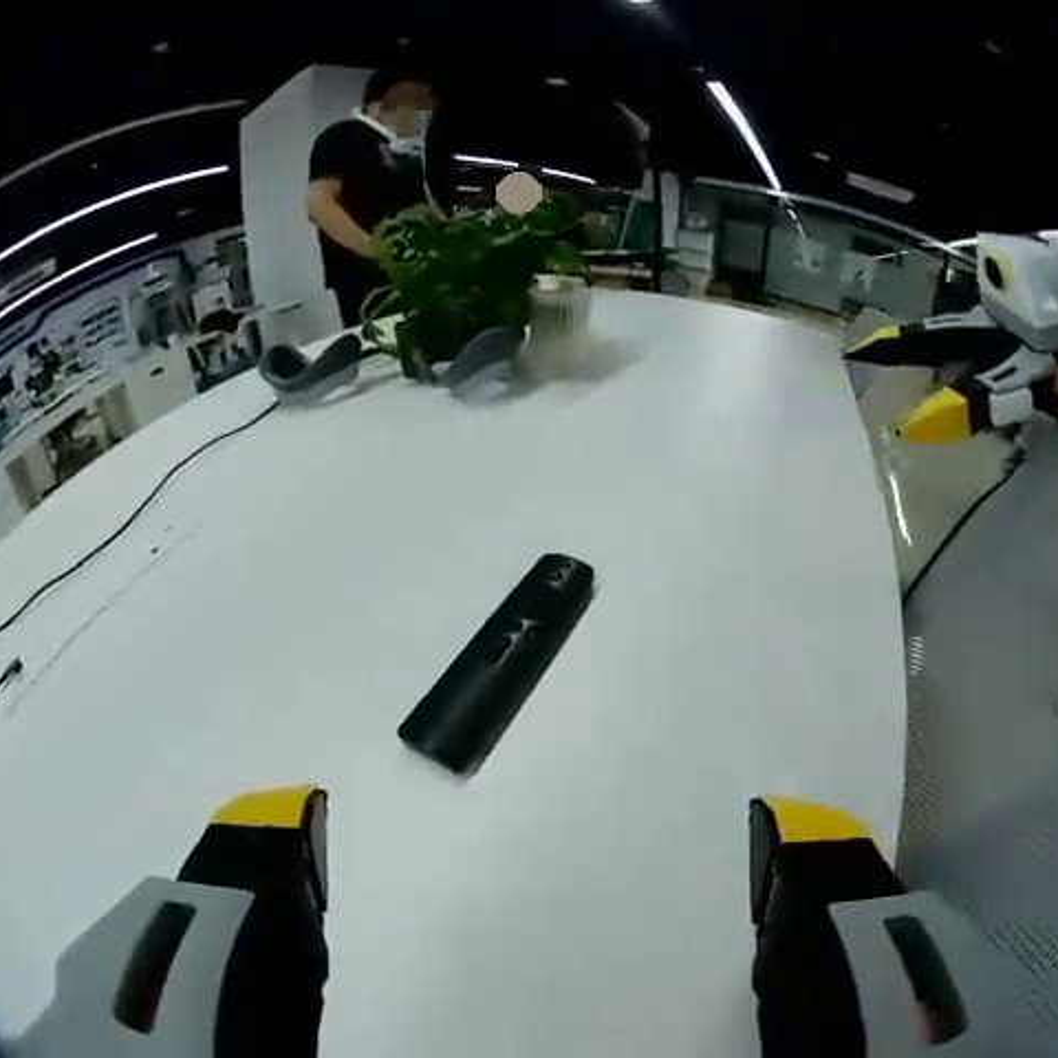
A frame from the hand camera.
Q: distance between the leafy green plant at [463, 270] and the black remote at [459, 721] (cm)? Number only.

54.9

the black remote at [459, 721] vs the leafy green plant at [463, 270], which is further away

leafy green plant

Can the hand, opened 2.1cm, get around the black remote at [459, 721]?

No.

